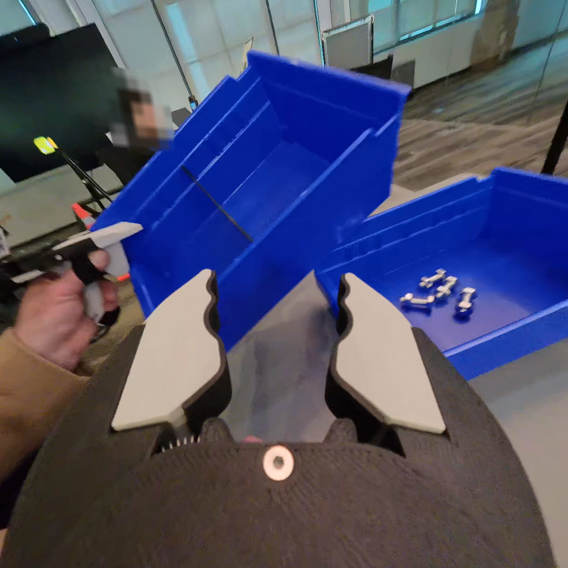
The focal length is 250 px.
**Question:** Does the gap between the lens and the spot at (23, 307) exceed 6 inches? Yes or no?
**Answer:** yes

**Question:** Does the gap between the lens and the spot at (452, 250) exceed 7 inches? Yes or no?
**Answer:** yes

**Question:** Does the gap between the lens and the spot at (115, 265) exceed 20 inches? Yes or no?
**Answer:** no

